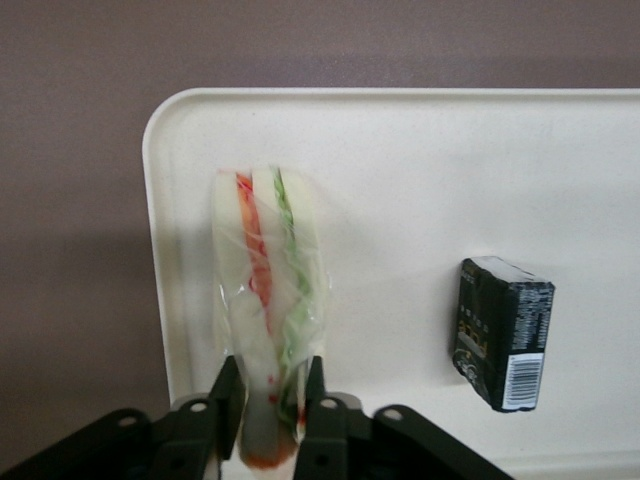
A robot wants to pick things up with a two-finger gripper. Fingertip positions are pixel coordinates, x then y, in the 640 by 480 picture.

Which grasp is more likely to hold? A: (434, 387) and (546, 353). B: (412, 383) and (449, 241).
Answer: A

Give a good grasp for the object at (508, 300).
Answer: [[435, 321], [551, 321]]

